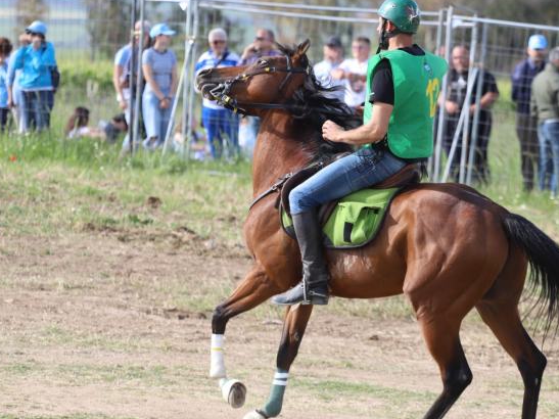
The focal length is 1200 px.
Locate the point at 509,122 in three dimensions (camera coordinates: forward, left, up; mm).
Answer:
(16589, -3193, 1214)

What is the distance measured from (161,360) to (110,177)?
20.3 ft

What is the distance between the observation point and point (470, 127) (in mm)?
16194

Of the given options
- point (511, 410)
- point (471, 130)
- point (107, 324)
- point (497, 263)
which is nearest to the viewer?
point (497, 263)

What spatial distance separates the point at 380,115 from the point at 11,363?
12.0 ft

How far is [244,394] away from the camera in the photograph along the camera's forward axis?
806 cm

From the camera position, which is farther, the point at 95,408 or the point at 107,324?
the point at 107,324

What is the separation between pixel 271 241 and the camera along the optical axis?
26.5 feet

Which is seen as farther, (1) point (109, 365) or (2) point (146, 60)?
(2) point (146, 60)

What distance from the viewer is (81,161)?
1621cm

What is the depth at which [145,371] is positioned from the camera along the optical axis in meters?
9.31

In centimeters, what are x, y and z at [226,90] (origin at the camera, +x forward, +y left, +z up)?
(839, 37, 83)

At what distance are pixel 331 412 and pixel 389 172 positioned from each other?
1.89m

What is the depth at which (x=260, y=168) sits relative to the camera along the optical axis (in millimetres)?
8475

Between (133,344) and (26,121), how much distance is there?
7587 millimetres

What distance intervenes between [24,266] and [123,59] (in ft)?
18.4

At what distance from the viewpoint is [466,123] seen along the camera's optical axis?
15.9 metres

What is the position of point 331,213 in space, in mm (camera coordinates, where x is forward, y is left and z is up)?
(7833, -340, -23)

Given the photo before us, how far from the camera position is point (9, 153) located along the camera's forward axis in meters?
16.1

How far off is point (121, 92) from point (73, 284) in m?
5.91

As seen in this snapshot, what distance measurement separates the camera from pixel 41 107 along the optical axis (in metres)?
17.1

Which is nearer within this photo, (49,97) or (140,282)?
(140,282)

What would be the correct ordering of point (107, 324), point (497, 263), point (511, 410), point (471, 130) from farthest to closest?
point (471, 130) → point (107, 324) → point (511, 410) → point (497, 263)
